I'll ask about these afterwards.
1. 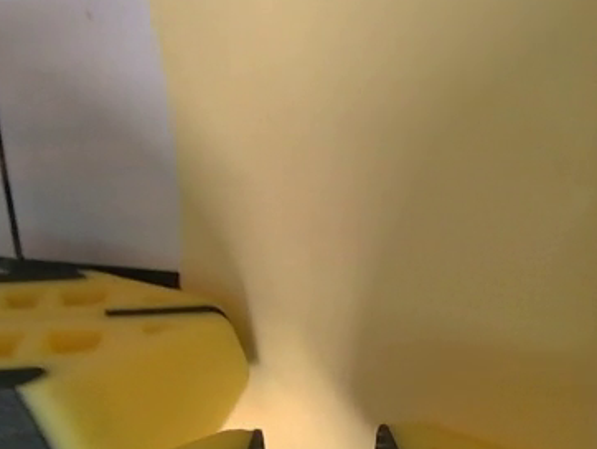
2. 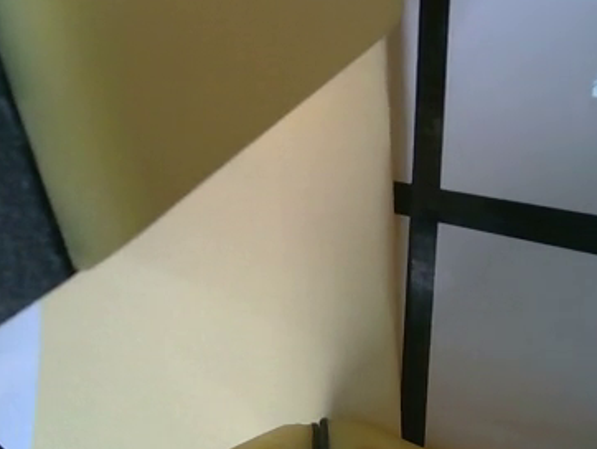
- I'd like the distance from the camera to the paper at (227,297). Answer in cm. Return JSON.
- {"estimate_cm": 10.6}
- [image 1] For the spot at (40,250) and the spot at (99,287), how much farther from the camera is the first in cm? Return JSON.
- {"estimate_cm": 3.5}
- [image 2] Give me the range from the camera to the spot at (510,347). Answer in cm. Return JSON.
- {"estimate_cm": 7.3}
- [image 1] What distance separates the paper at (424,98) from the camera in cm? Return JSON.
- {"estimate_cm": 9.7}
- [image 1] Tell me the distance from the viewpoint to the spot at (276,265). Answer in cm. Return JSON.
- {"estimate_cm": 12.1}
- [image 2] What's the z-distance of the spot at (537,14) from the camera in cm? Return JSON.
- {"estimate_cm": 6.4}
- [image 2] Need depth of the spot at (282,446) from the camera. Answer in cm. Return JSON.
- {"estimate_cm": 8.2}
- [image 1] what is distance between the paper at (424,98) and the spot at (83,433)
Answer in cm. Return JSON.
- {"estimate_cm": 7.0}
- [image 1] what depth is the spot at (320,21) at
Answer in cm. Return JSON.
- {"estimate_cm": 10.5}
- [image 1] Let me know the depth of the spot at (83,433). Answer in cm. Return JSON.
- {"estimate_cm": 9.5}
